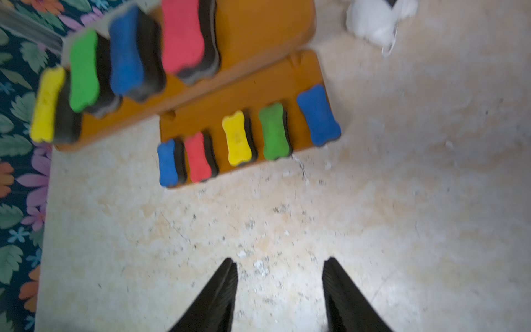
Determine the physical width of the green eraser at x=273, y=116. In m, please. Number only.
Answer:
0.03
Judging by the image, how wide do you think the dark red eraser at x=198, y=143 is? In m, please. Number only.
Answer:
0.04
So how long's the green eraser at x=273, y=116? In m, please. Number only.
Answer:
0.07
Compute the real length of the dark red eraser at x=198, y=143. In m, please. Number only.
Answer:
0.07
